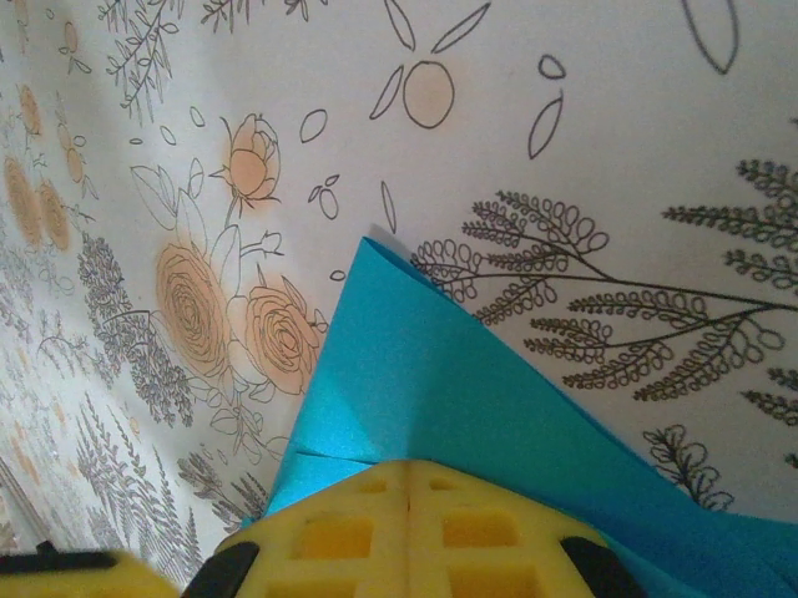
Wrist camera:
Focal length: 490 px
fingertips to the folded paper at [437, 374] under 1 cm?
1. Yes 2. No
2

